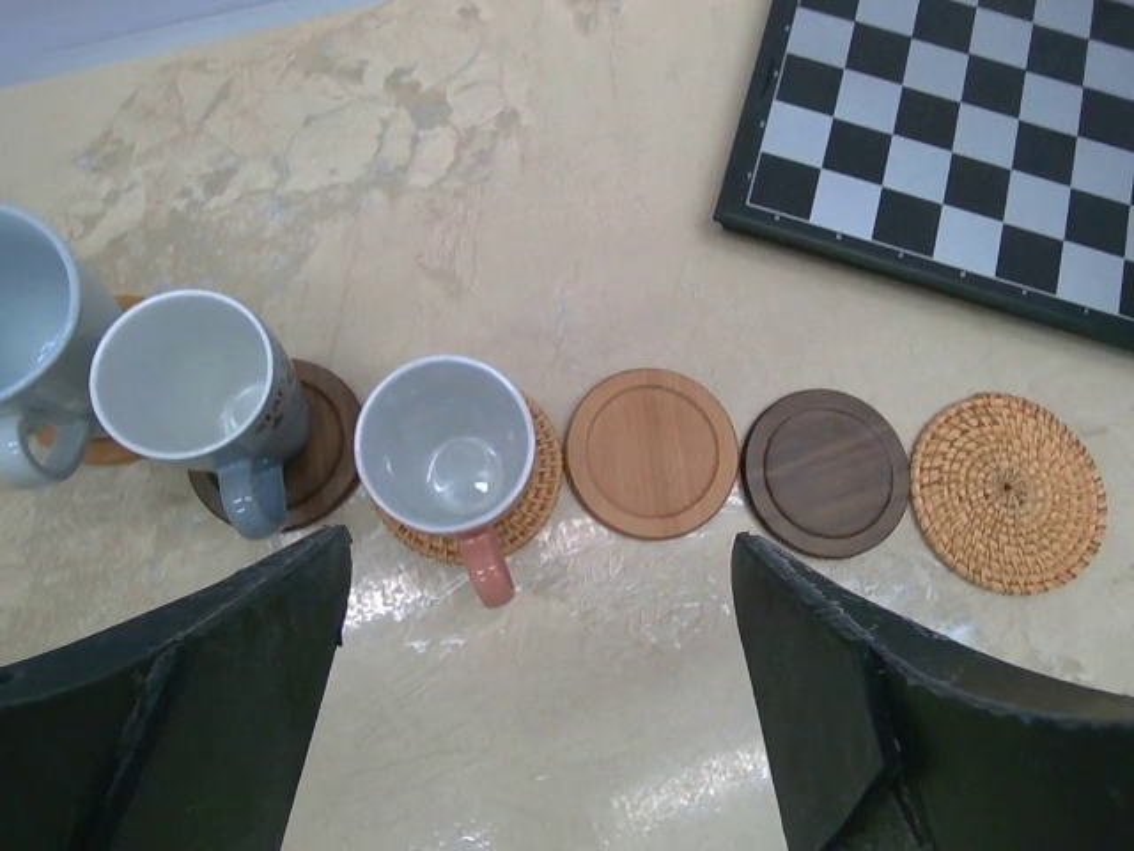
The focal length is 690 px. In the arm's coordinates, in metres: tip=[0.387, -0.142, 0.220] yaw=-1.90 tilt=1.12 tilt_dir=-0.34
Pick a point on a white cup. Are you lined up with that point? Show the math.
White cup: at (443, 452)
Going straight down, the gripper lands at: (546, 593)
Gap right in the picture ≈ -0.050 m
Gap up in the picture ≈ 0.067 m
Picture right, in the arm's axes = (cos(yaw), sin(yaw)) = (cos(-1.90), sin(-1.90)) = (-0.323, -0.946)
Picture up, in the arm's axes = (-sin(yaw), cos(yaw)) = (0.946, -0.323)
Move = gap right × picture right + gap up × picture up = -0.050 × (-0.323, -0.946) + 0.067 × (0.946, -0.323) = (0.080, 0.026) m
Target = tip + move = (0.387, -0.142) + (0.080, 0.026) = (0.467, -0.116) m
Length of the move = √(0.080² + 0.026²) = 0.084 m
Lined up (within 0.02 m)? 0.084 ≥ 0.02, so no
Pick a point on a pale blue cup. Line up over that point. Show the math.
Pale blue cup: at (27, 346)
Going straight down, the gripper lands at: (546, 593)
Gap right in the picture ≈ -0.237 m
Gap up in the picture ≈ 0.107 m
Picture right, in the arm's axes = (cos(yaw), sin(yaw)) = (cos(-1.90), sin(-1.90)) = (-0.323, -0.946)
Picture up, in the arm's axes = (-sin(yaw), cos(yaw)) = (0.946, -0.323)
Move = gap right × picture right + gap up × picture up = -0.237 × (-0.323, -0.946) + 0.107 × (0.946, -0.323) = (0.178, 0.190) m
Target = tip + move = (0.387, -0.142) + (0.178, 0.190) = (0.565, 0.048) m
Length of the move = √(0.178² + 0.190²) = 0.260 m
Lined up before moving (within 0.02 m)? 0.260 ≥ 0.02, so no
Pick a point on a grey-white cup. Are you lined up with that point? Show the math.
Grey-white cup: at (188, 380)
Going straight down, the gripper lands at: (546, 593)
Gap right in the picture ≈ -0.158 m
Gap up in the picture ≈ 0.088 m
Picture right, in the arm's axes = (cos(yaw), sin(yaw)) = (cos(-1.90), sin(-1.90)) = (-0.323, -0.946)
Picture up, in the arm's axes = (-sin(yaw), cos(yaw)) = (0.946, -0.323)
Move = gap right × picture right + gap up × picture up = -0.158 × (-0.323, -0.946) + 0.088 × (0.946, -0.323) = (0.134, 0.121) m
Target = tip + move = (0.387, -0.142) + (0.134, 0.121) = (0.521, -0.021) m
Length of the move = √(0.134² + 0.121²) = 0.181 m
Lined up (within 0.02 m)? 0.181 ≥ 0.02, so no
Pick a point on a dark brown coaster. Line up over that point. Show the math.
Dark brown coaster: at (326, 452)
Going straight down, the gripper lands at: (546, 593)
Gap right in the picture ≈ -0.110 m
Gap up in the picture ≈ 0.068 m
Picture right, in the arm's axes = (cos(yaw), sin(yaw)) = (cos(-1.90), sin(-1.90)) = (-0.323, -0.946)
Picture up, in the arm's axes = (-sin(yaw), cos(yaw)) = (0.946, -0.323)
Move = gap right × picture right + gap up × picture up = -0.110 × (-0.323, -0.946) + 0.068 × (0.946, -0.323) = (0.100, 0.082) m
Target = tip + move = (0.387, -0.142) + (0.100, 0.082) = (0.487, -0.060) m
Length of the move = √(0.100² + 0.082²) = 0.129 m
Lined up before moving (within 0.02 m)? 0.129 ≥ 0.02, so no
